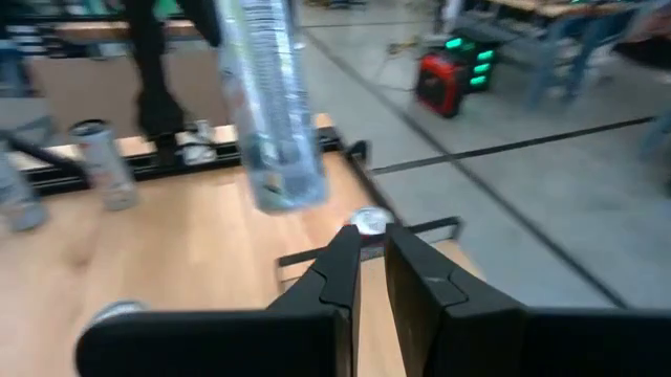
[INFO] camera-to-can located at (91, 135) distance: 20.5 inches
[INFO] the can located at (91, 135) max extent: 6.4 inches
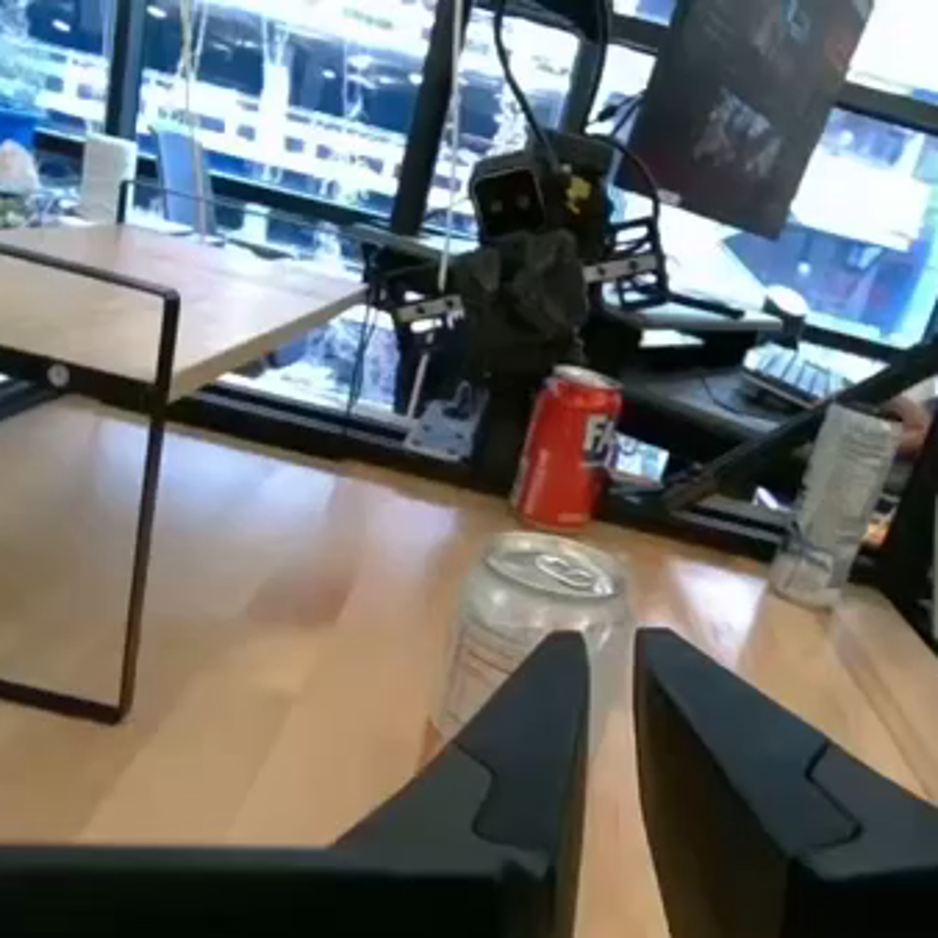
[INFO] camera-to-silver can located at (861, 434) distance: 25.7 inches
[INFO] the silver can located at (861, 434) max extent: 6.0 inches
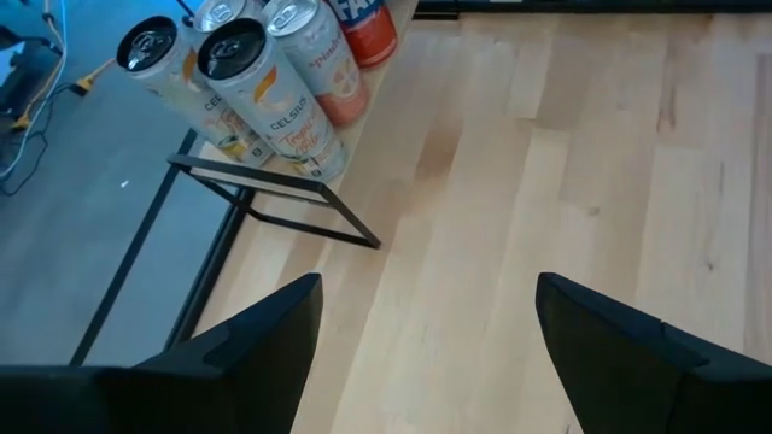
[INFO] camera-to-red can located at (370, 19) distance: 14.9 inches
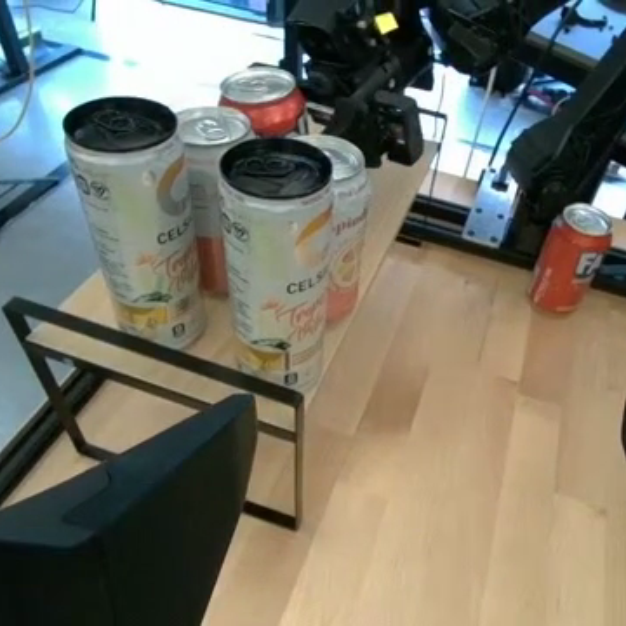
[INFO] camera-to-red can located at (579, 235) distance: 23.3 inches
